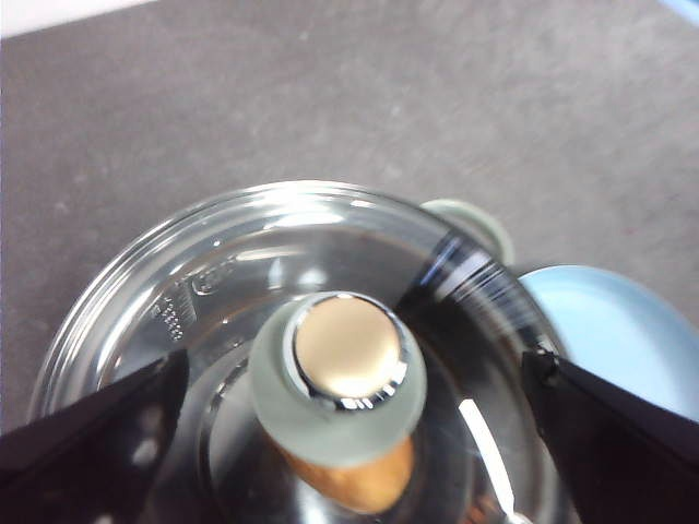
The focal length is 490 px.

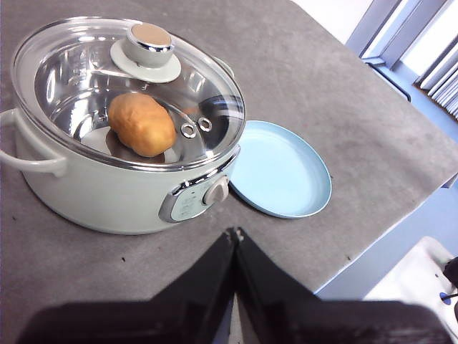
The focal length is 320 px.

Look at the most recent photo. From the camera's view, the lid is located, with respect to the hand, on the left.
